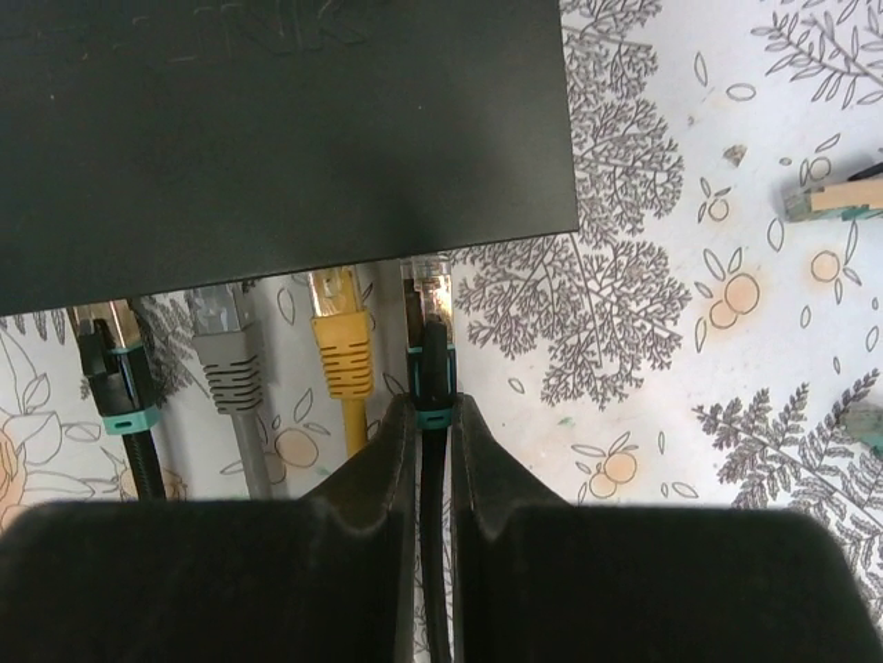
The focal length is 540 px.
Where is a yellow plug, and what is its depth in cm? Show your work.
Pixel: (341, 328)
Edge pixels: (323, 365), (370, 353)
Apparent size = sqrt((370 - 323)^2 + (365 - 353)^2) = 49 px
Real size ≈ 1.2 cm
Distance from the camera = focal length * real size / apparent size = 540 * 1.2 / 49 = 13.2 cm
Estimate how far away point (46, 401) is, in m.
0.149
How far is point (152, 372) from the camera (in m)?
0.148
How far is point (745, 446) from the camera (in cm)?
16.0
